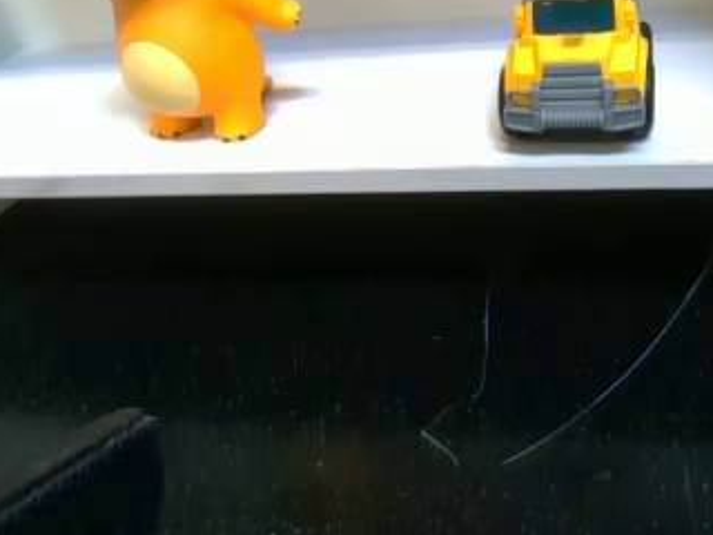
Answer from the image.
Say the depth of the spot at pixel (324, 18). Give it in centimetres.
I'd estimate 49.1 centimetres.

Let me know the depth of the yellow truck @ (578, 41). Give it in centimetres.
27.3 centimetres, roughly.

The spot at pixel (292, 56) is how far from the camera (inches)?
Depth: 18.0 inches.

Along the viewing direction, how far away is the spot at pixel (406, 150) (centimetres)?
I'd say 32.3 centimetres.

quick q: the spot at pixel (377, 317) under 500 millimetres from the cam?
Yes.

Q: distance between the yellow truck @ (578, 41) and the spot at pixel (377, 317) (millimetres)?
Looks like 172 millimetres.

